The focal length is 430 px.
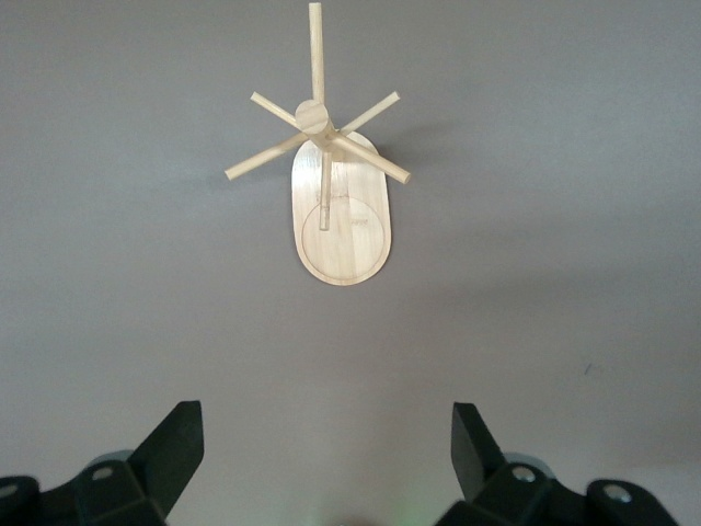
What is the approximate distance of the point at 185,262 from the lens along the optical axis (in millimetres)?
634

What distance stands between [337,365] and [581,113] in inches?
19.86

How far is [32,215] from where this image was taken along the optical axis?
2.053 ft

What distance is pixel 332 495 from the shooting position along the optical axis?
0.695 meters

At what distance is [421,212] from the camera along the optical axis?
2.014ft

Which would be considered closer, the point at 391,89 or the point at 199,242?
the point at 391,89

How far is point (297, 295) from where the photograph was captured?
639 mm

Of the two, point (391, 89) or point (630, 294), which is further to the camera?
point (630, 294)

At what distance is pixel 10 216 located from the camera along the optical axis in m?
0.626

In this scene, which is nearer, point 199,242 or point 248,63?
point 248,63

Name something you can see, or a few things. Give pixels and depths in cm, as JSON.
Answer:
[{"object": "rack", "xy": [340, 225], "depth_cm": 60.9}]

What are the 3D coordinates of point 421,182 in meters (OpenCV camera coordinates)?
(0.096, -0.122, 0.607)

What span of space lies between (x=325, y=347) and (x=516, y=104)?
0.445 metres

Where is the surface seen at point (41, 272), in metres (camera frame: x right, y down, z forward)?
(-0.476, 0.007, 0.640)

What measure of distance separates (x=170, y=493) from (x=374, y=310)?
0.521 m

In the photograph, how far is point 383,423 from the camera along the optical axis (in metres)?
0.671

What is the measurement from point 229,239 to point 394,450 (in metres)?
0.421

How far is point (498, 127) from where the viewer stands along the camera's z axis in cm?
59.2
